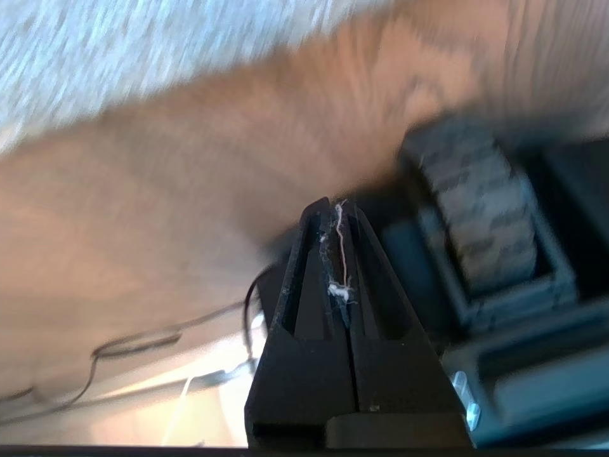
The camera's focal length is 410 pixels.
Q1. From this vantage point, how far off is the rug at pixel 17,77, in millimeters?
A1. 178mm.

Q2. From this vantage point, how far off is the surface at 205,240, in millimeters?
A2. 462mm.

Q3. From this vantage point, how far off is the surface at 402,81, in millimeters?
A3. 307mm.

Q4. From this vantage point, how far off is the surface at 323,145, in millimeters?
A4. 356mm.

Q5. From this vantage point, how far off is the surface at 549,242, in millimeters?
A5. 291mm.

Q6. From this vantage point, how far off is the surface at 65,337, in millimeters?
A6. 632mm.

